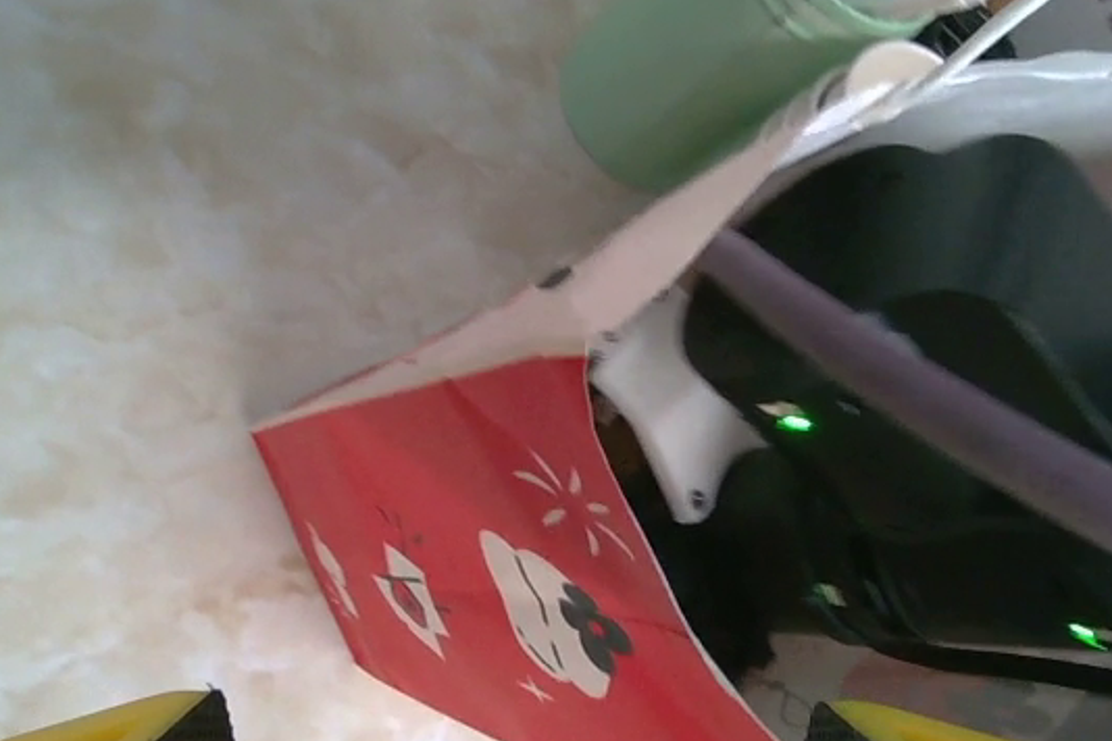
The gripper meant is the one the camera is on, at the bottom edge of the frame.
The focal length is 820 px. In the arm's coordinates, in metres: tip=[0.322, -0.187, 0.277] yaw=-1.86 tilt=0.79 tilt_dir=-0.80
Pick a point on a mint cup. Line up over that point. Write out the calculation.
Mint cup: pixel (723, 26)
Spot straight below the gripper: (225, 649)
Error right in the picture ~ 0.160 m
Error up in the picture ~ 0.250 m
Picture right, in the arm's axes = (cos(yaw), sin(yaw)) = (cos(-1.86), sin(-1.86)) = (-0.285, -0.958)
Picture up, in the arm's axes = (-sin(yaw), cos(yaw)) = (0.958, -0.285)
Move = error right * picture right + error up * picture up = 0.160 * (-0.285, -0.958) + 0.250 * (0.958, -0.285) = (0.194, -0.225) m
Target = tip + move = (0.322, -0.187) + (0.194, -0.225) = (0.516, -0.412) m
Distance to move = sqrt(0.194**2 + (-0.225)**2) = 0.297 m
Already lined up (within 0.02 m)? 0.297 >= 0.02, so no
